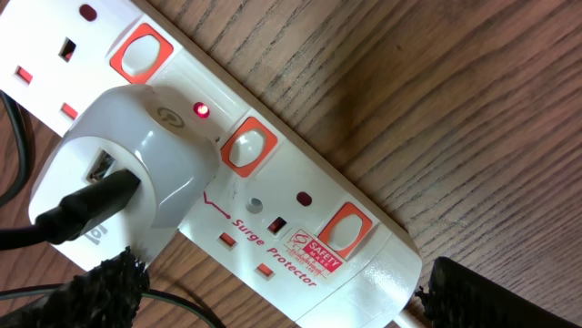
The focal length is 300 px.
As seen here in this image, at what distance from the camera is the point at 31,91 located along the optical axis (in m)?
0.12

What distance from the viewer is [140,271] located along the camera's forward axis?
0.305 ft

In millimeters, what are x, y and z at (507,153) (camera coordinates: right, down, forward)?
(97, -4, 129)

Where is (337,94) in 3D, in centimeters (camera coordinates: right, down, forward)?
(2.2, -3.0, 13.0)

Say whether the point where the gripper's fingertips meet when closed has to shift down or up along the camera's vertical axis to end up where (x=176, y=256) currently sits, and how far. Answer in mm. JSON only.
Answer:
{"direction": "down", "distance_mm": 19}

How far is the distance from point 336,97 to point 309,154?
2.8 cm

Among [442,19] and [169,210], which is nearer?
[169,210]

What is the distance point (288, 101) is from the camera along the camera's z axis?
13.4cm

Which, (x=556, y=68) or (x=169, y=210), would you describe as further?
(x=556, y=68)

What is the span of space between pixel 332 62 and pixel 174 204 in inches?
3.36

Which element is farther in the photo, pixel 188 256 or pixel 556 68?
pixel 188 256

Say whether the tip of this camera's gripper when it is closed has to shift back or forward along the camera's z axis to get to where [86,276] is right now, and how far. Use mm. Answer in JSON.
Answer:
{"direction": "back", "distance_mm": 22}

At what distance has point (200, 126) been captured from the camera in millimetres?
115

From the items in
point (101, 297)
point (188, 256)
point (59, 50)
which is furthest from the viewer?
point (188, 256)

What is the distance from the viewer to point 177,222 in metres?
0.10

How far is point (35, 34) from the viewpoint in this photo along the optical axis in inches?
4.42

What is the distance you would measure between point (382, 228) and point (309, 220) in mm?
32

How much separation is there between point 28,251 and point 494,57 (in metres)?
0.27

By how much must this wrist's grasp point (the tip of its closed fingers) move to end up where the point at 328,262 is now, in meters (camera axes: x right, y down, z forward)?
(0.018, 0.008, 0.032)

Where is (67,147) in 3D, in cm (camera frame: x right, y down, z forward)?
(-6.6, -0.5, 8.8)

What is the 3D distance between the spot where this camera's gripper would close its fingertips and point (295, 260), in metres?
0.04

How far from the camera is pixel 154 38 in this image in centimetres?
11.2

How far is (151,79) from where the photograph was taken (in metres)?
0.11

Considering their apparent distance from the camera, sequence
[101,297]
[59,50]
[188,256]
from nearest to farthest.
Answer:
[101,297]
[59,50]
[188,256]

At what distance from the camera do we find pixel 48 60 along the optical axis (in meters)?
0.12

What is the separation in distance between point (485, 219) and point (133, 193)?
151 mm
